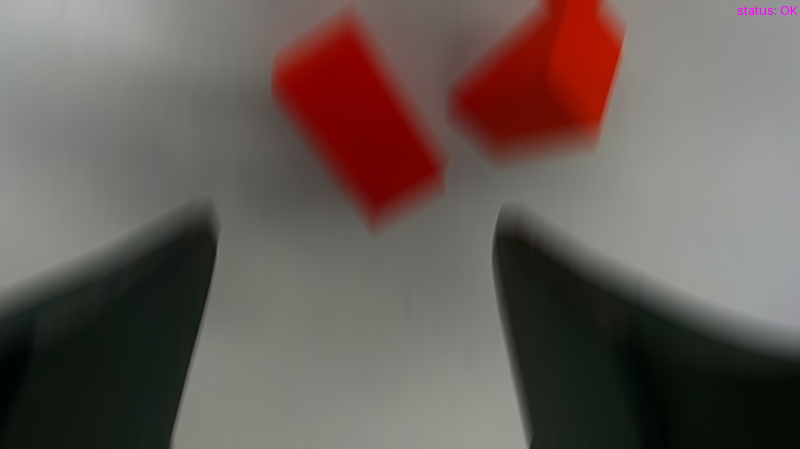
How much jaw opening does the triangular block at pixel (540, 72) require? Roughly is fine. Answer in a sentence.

The real width of the triangular block at pixel (540, 72) is roughly 3 centimeters.

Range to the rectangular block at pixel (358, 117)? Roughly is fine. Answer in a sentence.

The range from the camera to the rectangular block at pixel (358, 117) is 15 centimeters.

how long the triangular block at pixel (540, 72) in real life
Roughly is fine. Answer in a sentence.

At full length, the triangular block at pixel (540, 72) measures close to 5 centimeters.

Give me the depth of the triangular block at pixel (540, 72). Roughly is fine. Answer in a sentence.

The distance between the lens and the triangular block at pixel (540, 72) is 14 centimeters.

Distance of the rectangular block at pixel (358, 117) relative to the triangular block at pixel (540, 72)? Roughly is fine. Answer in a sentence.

The Euclidean distance from the triangular block at pixel (540, 72) to the rectangular block at pixel (358, 117) measures 5 centimeters.

